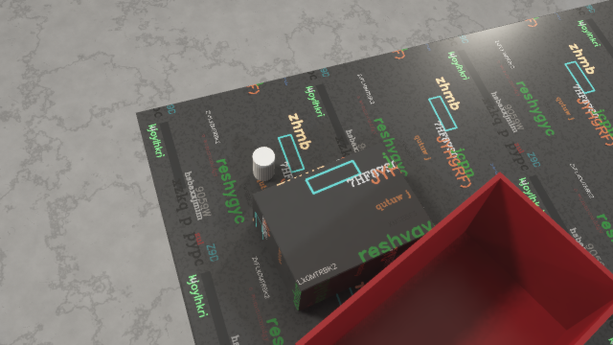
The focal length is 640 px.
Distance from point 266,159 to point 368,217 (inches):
4.6
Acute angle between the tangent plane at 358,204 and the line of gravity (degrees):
90
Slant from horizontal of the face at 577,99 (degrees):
0
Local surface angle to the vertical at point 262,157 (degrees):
90
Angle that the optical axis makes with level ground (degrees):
61
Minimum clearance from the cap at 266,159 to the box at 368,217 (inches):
1.3
